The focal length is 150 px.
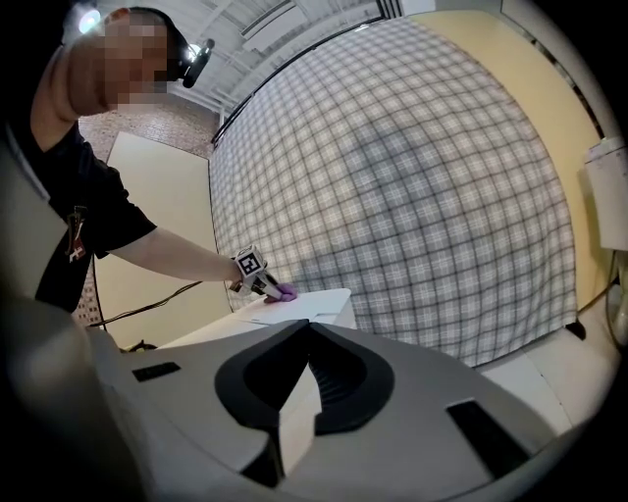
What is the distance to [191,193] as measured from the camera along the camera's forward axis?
3.209 ft

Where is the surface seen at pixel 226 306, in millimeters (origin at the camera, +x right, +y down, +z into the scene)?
(-704, 464, 1037)

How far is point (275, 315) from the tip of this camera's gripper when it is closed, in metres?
0.291

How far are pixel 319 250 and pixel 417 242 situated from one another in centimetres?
34.0

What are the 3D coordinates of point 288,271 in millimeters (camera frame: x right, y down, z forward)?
(-114, 102, 654)

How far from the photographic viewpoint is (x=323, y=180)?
535 mm

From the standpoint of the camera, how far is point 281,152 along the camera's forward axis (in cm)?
62.7

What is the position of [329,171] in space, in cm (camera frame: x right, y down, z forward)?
(5.6, -29.2, 51.9)

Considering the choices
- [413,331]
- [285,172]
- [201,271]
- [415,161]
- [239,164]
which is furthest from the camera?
[239,164]

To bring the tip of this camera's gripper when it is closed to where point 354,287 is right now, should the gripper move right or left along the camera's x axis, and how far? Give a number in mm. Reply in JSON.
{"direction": "right", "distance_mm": 150}

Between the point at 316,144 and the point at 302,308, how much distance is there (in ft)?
1.986

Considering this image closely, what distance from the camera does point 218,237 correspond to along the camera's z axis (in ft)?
3.471

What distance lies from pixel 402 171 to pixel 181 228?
4.460ft

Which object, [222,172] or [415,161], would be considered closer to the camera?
[415,161]

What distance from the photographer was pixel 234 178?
34.04 inches

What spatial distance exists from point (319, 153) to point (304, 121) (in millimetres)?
210

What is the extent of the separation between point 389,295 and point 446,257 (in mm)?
219

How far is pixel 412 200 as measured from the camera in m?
0.396

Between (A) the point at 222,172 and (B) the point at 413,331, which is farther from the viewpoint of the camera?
(A) the point at 222,172

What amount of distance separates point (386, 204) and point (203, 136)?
415.1 cm

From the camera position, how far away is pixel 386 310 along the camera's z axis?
1.493 ft

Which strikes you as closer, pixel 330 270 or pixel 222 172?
pixel 330 270

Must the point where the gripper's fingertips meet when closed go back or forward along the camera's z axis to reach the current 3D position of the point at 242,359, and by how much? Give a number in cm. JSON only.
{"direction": "back", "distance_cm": 5.3}

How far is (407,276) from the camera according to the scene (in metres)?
0.418

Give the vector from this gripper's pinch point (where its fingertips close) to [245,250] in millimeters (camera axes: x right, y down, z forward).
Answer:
(-201, -47, 319)

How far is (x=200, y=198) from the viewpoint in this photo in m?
1.043

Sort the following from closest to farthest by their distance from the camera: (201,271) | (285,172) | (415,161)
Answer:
1. (201,271)
2. (415,161)
3. (285,172)
